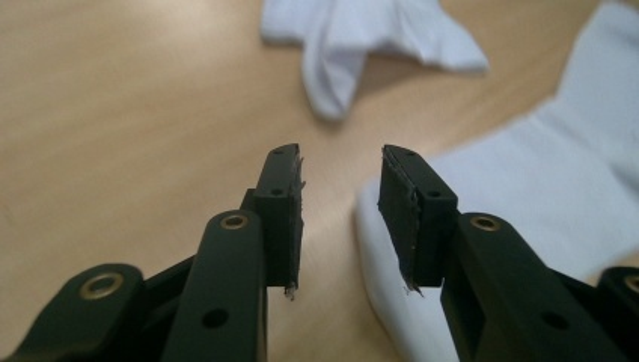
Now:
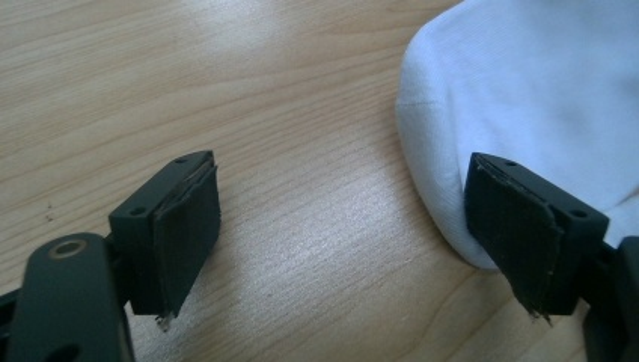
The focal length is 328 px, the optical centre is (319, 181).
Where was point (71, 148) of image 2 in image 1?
[21, 171]
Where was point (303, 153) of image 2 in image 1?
[189, 162]
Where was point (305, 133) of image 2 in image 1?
[191, 148]
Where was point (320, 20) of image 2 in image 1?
[207, 64]
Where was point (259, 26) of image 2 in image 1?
[162, 71]
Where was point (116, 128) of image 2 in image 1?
[55, 155]
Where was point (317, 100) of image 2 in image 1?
[201, 124]
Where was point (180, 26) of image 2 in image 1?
[101, 75]
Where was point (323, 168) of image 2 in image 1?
[202, 171]
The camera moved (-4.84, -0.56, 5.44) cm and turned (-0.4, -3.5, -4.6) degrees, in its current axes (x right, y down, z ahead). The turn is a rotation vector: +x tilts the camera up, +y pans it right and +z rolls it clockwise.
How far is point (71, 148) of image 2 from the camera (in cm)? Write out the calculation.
Match in image 1: (21, 171)
Lens distortion: small
Corrected for the turn = (21, 171) rotated by (0.4, 3.5, 4.6) degrees = (57, 147)
Parallax in x = 57 - 71 = -14 px
Pixels from centre = 57 - 319 = -262 px
Depth = (focal length * move right - pixels from centre * move ahead) / parallax = (328 * (-4.84) - (-262) * 5.44) / (-14) = (-1587.52 - (-1425.28)) / (-14) = -162.24 / (-14) = 11.6 cm
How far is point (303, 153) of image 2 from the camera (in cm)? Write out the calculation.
Match in image 1: (189, 162)
Lens distortion: small
Corrected for the turn = (189, 162) rotated by (0.4, 3.5, 4.6) degrees = (214, 151)
Parallax in x = 214 - 303 = -89 px
Pixels from centre = 214 - 319 = -105 px
Depth = (focal length * move right - pixels from centre * move ahead) / parallax = (328 * (-4.84) - (-105) * 5.44) / (-89) = (-1587.52 - (-571.2)) / (-89) = -1016.32 / (-89) = 11.4 cm
